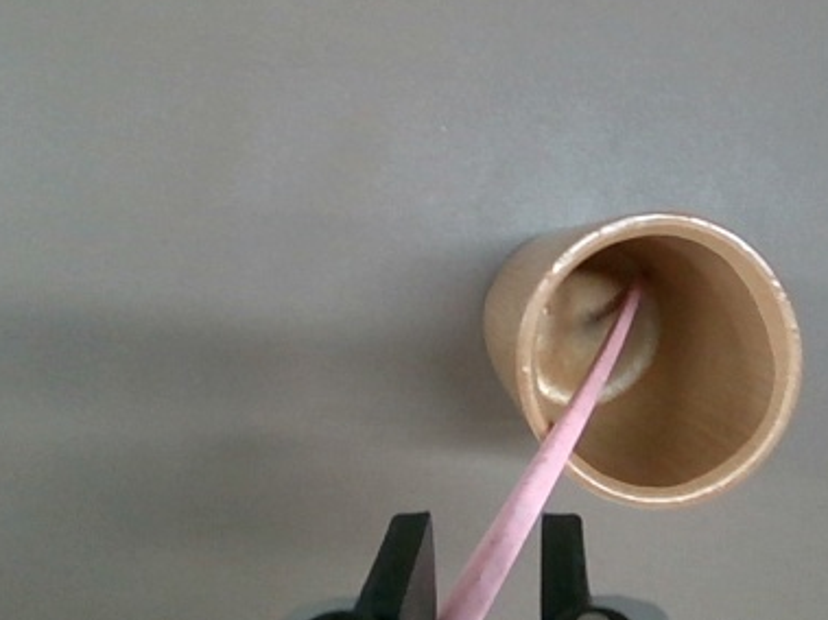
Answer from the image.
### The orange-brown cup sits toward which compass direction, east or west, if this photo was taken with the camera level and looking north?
east

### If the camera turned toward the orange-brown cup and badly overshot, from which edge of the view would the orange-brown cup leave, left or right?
left

